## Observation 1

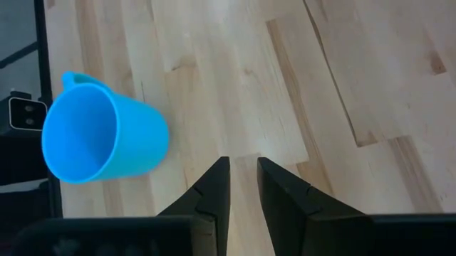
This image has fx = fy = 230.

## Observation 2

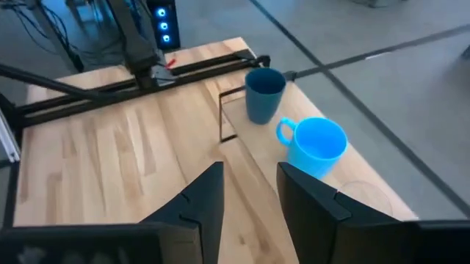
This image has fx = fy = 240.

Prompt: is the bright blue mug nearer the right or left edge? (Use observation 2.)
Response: right

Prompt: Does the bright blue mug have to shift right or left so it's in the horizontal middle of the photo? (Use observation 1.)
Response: right

